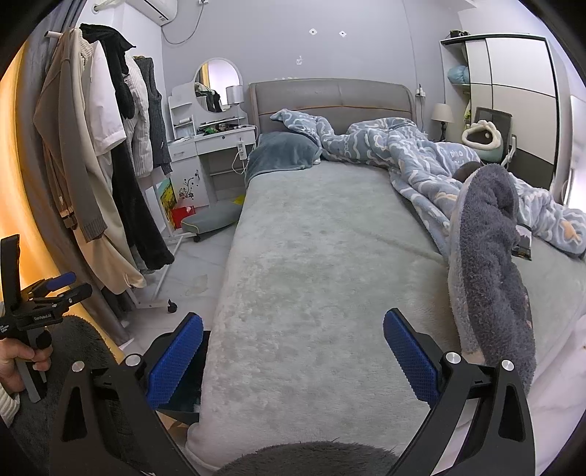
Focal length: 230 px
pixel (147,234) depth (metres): 0.68
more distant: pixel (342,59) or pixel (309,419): pixel (342,59)
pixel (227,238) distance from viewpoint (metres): 1.46
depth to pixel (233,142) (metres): 1.59
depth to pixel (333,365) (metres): 0.25
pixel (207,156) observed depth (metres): 1.78
